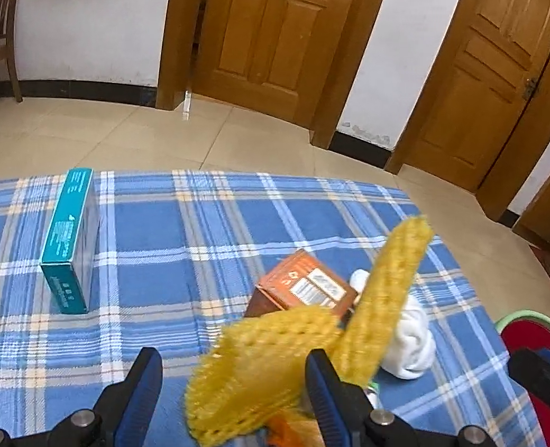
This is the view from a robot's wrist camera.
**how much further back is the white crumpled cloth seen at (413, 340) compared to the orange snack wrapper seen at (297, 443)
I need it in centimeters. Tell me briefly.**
Estimated 6.0 cm.

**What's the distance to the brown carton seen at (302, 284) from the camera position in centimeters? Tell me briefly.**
16.8 cm from the camera.

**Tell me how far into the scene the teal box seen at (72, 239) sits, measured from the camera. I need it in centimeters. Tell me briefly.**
Roughly 15.1 cm from the viewpoint.

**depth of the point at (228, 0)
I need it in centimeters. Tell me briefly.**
154.1 cm or so.

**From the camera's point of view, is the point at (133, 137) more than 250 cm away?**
No.

